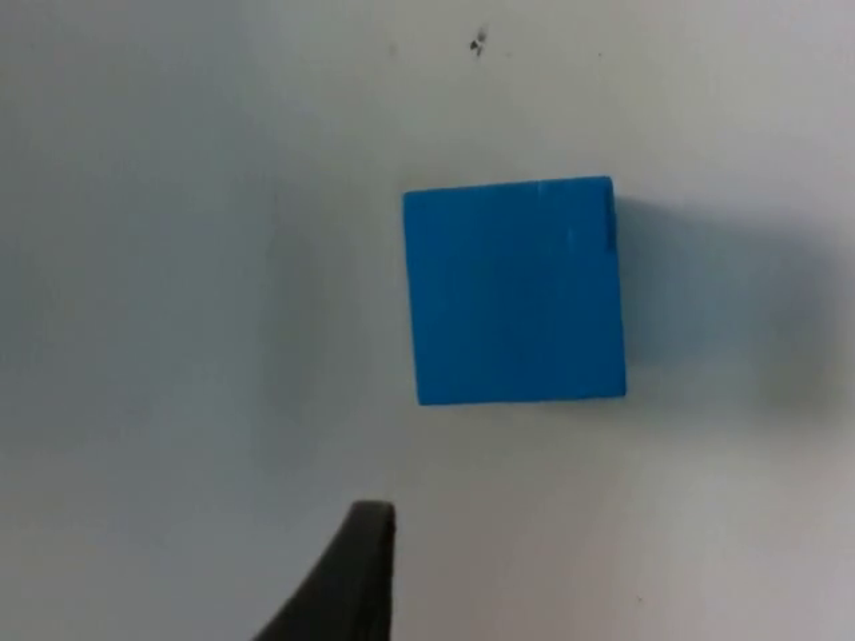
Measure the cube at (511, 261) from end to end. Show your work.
True span ≈ 5.2 cm
Endpoints: (507, 183), (520, 401)
Span in the image = √((520 − 507)² + (401 − 183)²) = 218 px
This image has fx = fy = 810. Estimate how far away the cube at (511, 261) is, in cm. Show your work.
Depth = focal length × true span / span in the image = 810 × 5.2 / 218 = 19.3 cm
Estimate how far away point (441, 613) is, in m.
0.252
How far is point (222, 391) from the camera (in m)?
0.258
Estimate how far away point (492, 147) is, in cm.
24.2
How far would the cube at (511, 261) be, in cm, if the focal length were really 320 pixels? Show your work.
Depth = focal length × true span / span in the image = 320 × 5.2 / 218 = 7.6 cm
